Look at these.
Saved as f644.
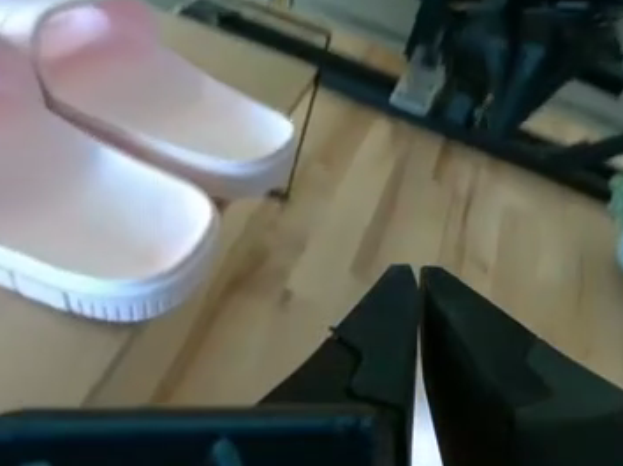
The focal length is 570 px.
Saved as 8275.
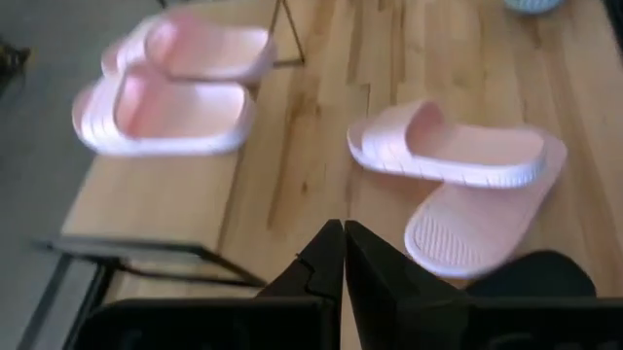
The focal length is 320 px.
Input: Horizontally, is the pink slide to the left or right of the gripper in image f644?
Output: left
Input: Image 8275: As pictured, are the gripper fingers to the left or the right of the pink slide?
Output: left
